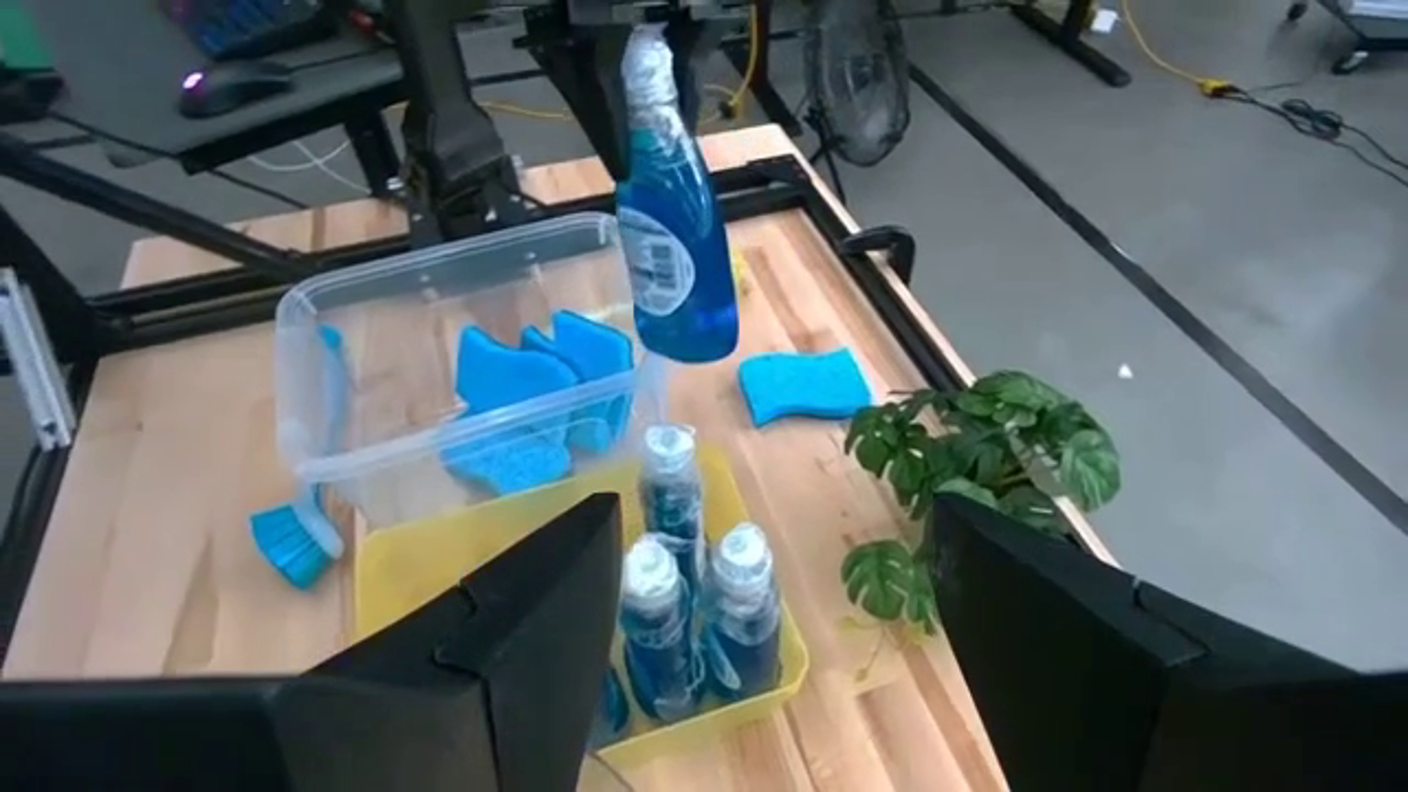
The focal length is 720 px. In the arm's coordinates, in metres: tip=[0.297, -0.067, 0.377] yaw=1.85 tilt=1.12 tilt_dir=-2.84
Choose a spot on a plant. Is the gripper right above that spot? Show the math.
Plant: at (1019, 449)
Going straight down, the gripper lands: below the picture
Gap right in the picture ≈ 0.175 m
Gap up in the picture ≈ 0.235 m
Picture right, in the arm's axes = (cos(yaw), sin(yaw)) = (cos(1.85), sin(1.85)) = (-0.276, 0.961)
Picture up, in the arm's axes = (-sin(yaw), cos(yaw)) = (-0.961, -0.276)
Move = gap right × picture right + gap up × picture up = 0.175 × (-0.276, 0.961) + 0.235 × (-0.961, -0.276) = (-0.274, 0.103) m
New position = tip + move = (0.297, -0.067) + (-0.274, 0.103) = (0.023, 0.036) m
Length of the move = √((-0.274)² + 0.103²) = 0.293 m
Lined up (within 0.02 m)? 0.293 ≥ 0.02, so no
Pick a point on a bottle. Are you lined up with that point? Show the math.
Bottle: at (667, 205)
Going straight down, the gripper lands: below the picture
Gap right in the picture ≈ -0.041 m
Gap up in the picture ≈ 0.252 m
Picture right, in the arm's axes = (cos(yaw), sin(yaw)) = (cos(1.85), sin(1.85)) = (-0.276, 0.961)
Picture up, in the arm's axes = (-sin(yaw), cos(yaw)) = (-0.961, -0.276)
Move = gap right × picture right + gap up × picture up = -0.041 × (-0.276, 0.961) + 0.252 × (-0.961, -0.276) = (-0.231, -0.109) m
New position = tip + move = (0.297, -0.067) + (-0.231, -0.109) = (0.066, -0.176) m
Length of the move = √((-0.231)² + (-0.109)²) = 0.255 m
Lined up (within 0.02 m)? 0.255 ≥ 0.02, so no
